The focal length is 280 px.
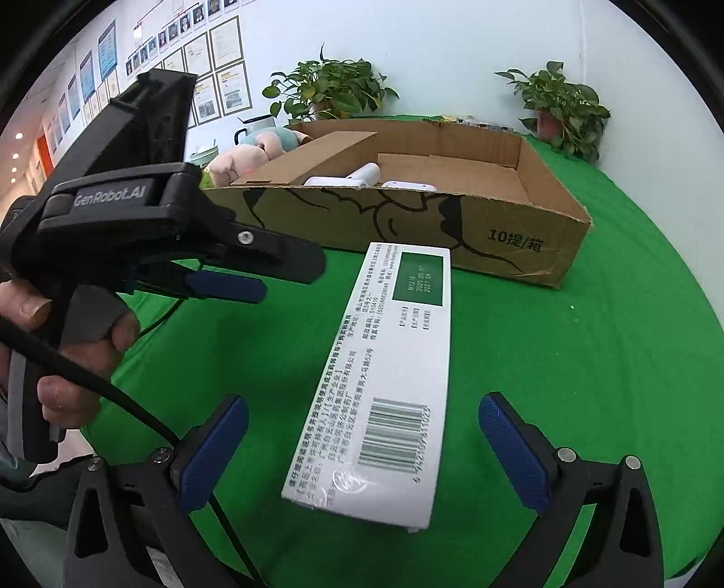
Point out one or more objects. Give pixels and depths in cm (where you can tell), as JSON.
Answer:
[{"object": "green cloth", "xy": [566, 385], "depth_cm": 16.4}, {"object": "cardboard box", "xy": [498, 235], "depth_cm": 20.8}, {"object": "pink plush toy", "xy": [245, 158], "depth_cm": 30.2}, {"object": "barcode", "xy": [393, 435]}]

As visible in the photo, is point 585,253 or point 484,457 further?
point 585,253

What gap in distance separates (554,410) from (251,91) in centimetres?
180.3

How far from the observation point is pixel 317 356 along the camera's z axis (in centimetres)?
20.3

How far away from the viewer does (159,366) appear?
0.664 ft

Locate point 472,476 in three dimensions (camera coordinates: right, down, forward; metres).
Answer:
(0.064, 0.095, 0.135)

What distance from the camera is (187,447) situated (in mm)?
70

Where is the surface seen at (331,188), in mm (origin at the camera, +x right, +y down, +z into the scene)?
(-27, -110, 227)

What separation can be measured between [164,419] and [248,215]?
22.6 centimetres

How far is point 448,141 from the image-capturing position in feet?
1.483

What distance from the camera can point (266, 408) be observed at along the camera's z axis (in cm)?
17.6

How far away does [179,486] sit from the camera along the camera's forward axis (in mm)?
56

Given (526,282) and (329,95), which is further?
(329,95)

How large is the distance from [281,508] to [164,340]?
7.64 inches

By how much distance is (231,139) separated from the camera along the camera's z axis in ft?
4.485

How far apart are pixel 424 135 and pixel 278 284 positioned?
16.81 inches

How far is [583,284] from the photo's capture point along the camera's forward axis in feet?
0.762
